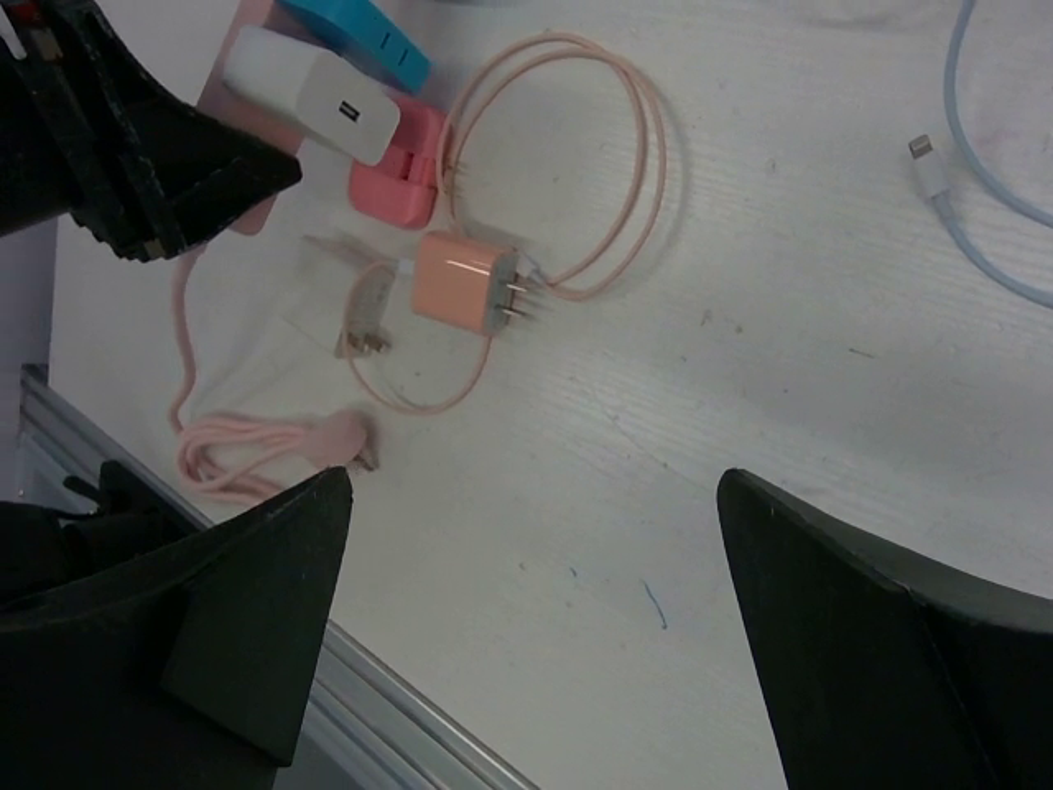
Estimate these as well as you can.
What is the true 3D distance from the white adapter @ (293,78) to the blue socket block @ (352,28) in centimeters?
3.5
I'm curious how wide the white adapter is. (in centimeters)
3.1
How far into the scene is the white adapter, counting from the camera in centimeters?
26.1
Is the blue socket block nearer the camera than the pink charger @ (397,193), or is it the reverse?
blue socket block
